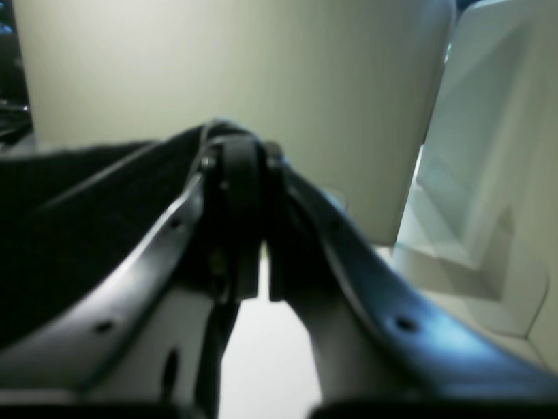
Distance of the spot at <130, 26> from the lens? 61.2 cm
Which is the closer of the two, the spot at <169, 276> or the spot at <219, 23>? the spot at <169, 276>
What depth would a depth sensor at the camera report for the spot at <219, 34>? 59.6 cm
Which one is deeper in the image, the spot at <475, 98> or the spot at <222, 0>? the spot at <475, 98>
